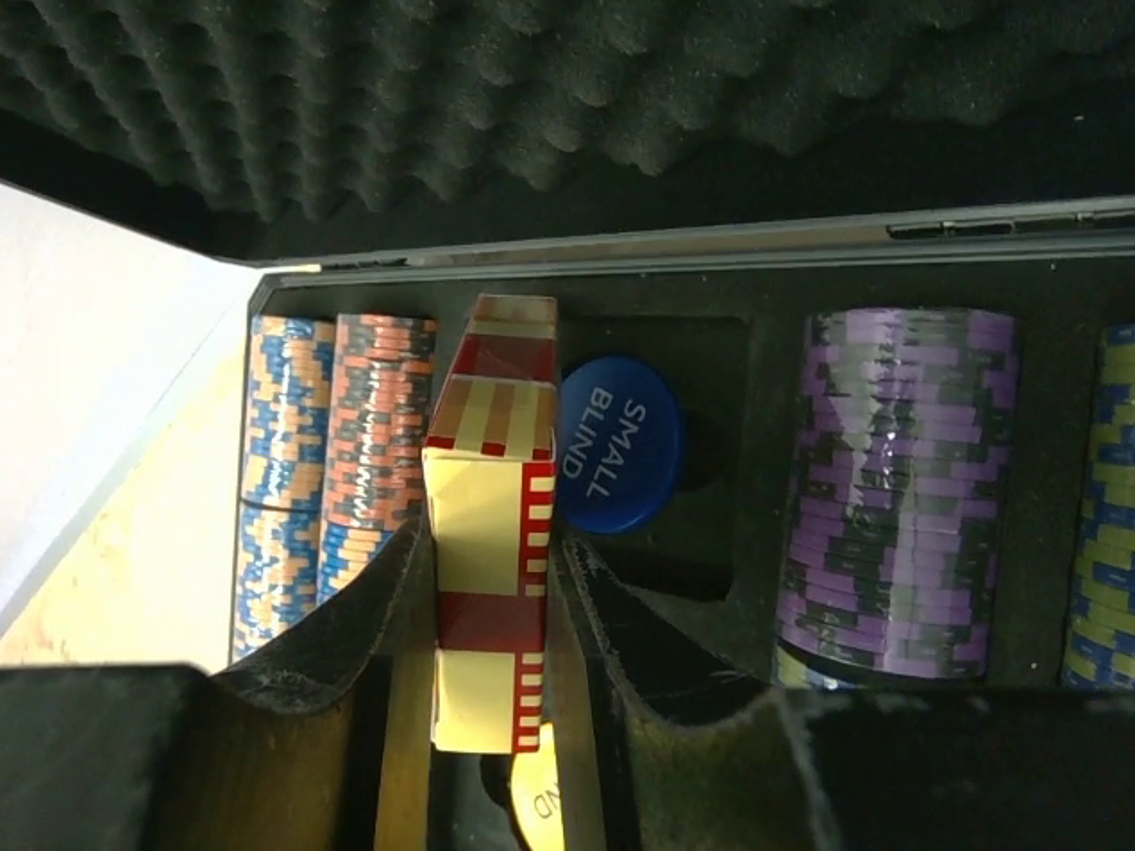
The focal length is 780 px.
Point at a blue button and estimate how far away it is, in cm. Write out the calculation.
Pixel: (621, 444)
Endpoints: (620, 356), (620, 531)
Span in pixels = 531 - 356 = 175 px
Physical span: about 4.7 cm
Distance = focal length * physical span / span in pixels = 780 * 4.7 / 175 = 20.9 cm
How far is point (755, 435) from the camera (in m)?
0.17
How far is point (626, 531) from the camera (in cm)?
20.8
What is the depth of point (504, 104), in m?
0.18
